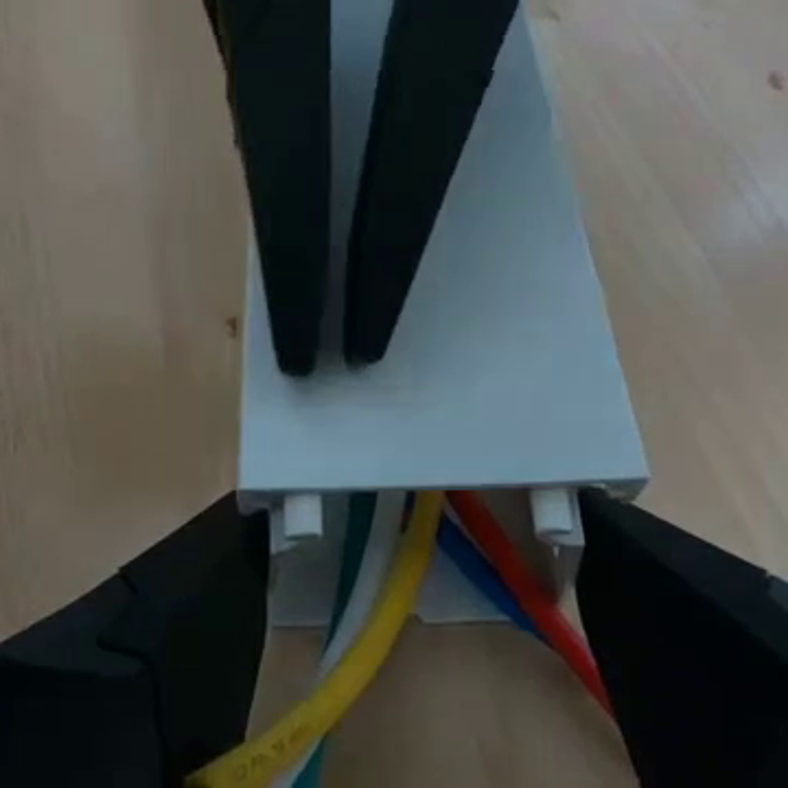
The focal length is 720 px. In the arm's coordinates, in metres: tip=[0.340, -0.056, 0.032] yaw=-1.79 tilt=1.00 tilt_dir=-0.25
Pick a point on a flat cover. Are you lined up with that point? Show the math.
Flat cover: pixel (473, 329)
Spot straight below the gripper: (418, 519)
Gap right in the picture ~ 0.007 m
Gap up in the picture ~ 0.020 m
Picture right, in the arm's axes = (cos(yaw), sin(yaw)) = (cos(-1.79), sin(-1.79)) = (-0.217, -0.976)
Picture up, in the arm's axes = (-sin(yaw), cos(yaw)) = (0.976, -0.217)
Move = gap right * picture right + gap up * picture up = 0.007 * (-0.217, -0.976) + 0.020 * (0.976, -0.217) = (0.018, -0.011) m
Target = tip + move = (0.340, -0.056) + (0.018, -0.011) = (0.358, -0.067) m
Distance to move = sqrt(0.018**2 + (-0.011)**2) = 0.021 m
Lined up (within 0.02 m)? 0.021 >= 0.02, so no
